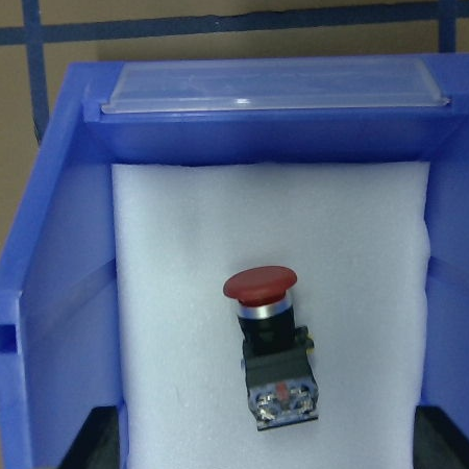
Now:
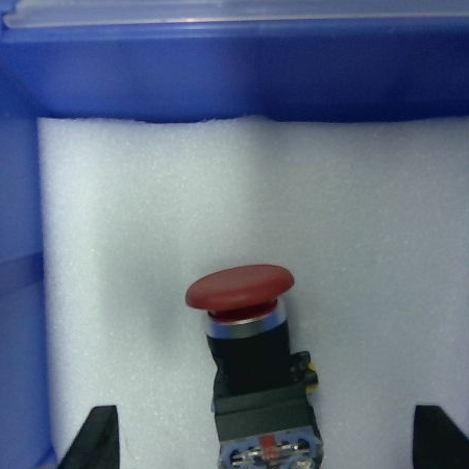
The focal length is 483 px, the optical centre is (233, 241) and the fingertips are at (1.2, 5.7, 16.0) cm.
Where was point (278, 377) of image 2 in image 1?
[287, 344]
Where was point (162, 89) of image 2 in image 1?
[203, 146]
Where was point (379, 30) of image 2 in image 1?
[353, 116]
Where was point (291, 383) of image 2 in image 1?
[296, 347]
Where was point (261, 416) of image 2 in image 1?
[276, 370]
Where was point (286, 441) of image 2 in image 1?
[293, 387]
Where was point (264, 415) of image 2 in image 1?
[278, 369]
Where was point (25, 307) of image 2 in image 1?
[108, 299]
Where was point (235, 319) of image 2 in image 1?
[257, 305]
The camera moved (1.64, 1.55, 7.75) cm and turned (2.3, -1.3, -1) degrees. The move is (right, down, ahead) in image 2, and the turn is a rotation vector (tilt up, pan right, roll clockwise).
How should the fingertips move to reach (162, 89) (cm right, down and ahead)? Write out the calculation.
Match in image 1: (203, 146)
Lens distortion: small
With the camera's turn undone = (203, 146) rotated by (-2.3, 1.3, 1) degrees = (216, 166)
Disparity in y = 166 - 89 = 77 px
Pixels from centre = 166 - 241 = -75 px
Depth = (focal length * move down - pixels from centre * move ahead) / disparity = (483 * 1.55 - (-75) * 7.75) / 77 = (748.65 - (-581.25)) / 77 = 1329.9 / 77 = 17.3 cm
Right of the camera = (x - centre x) * depth / focal length = (162 - 233) * 17.3 / 483 = -2.5 cm
Down from the camera = (y - centre y) * depth / focal length = (89 - 241) * 17.3 / 483 = -5.4 cm
Offset = (right, down, depth) - fingertips = (-2.5, -5.4, 17.3) - (1.2, 5.7, 16.0) = (-3.7, -11.1, 1.3) cm
Would closing now pinch that exact spot? no
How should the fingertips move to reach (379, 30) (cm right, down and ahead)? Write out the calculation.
Match in image 1: (353, 116)
Lens distortion: small
With the camera's turn undone = (353, 116) rotated by (-2.3, 1.3, 1) degrees = (366, 138)
Disparity in y = 138 - 30 = 108 px
Pixels from centre = 138 - 241 = -103 px
Depth = (focal length * move down - pixels from centre * move ahead) / disparity = (483 * 1.55 - (-103) * 7.75) / 108 = (748.65 - (-798.25)) / 108 = 1546.9 / 108 = 14.3 cm
Right of the camera = (x - centre x) * depth / focal length = (379 - 233) * 14.3 / 483 = 4.3 cm
Down from the camera = (y - centre y) * depth / focal length = (30 - 241) * 14.3 / 483 = -6.2 cm
Offset = (right, down, depth) - fingertips = (4.3, -6.2, 14.3) - (1.2, 5.7, 16.0) = (3.1, -11.9, -1.7) cm
Would closing now pinch that exact spot? no
